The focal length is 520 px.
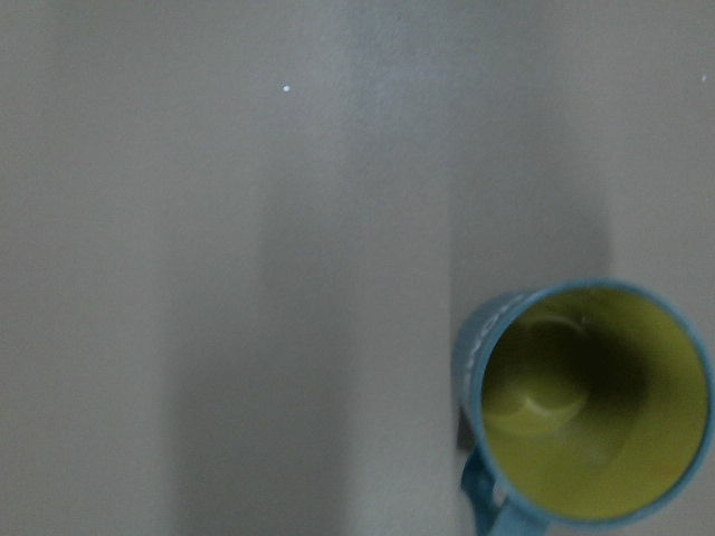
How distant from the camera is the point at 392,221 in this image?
275 mm

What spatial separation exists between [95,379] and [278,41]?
0.690 feet

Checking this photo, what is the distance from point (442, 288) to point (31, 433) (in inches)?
9.35

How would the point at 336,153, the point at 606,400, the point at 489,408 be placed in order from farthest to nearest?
the point at 336,153
the point at 489,408
the point at 606,400

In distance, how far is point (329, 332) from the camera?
0.900 ft

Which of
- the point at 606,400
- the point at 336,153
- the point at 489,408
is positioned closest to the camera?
the point at 606,400

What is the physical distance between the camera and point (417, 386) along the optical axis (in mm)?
270

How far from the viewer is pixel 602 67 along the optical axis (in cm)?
27.3

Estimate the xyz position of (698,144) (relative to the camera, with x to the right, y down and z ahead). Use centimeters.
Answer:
(17.6, -6.3, 26.7)

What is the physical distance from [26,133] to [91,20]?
0.074 meters

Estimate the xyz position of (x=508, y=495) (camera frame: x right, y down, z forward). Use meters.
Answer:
(0.056, 0.085, 0.192)

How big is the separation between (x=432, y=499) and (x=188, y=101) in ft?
0.823

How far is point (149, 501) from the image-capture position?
0.276 m

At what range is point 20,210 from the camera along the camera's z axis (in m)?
0.289

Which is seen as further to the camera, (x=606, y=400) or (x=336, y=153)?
(x=336, y=153)

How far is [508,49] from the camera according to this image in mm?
276

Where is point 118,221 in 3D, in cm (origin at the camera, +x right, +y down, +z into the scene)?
(-13.2, -2.5, 28.5)

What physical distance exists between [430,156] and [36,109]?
0.733 ft

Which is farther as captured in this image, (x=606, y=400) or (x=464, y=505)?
(x=464, y=505)

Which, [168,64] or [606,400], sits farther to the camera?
[168,64]

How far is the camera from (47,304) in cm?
28.5

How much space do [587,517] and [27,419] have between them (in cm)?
28.2

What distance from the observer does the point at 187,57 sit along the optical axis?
0.287m
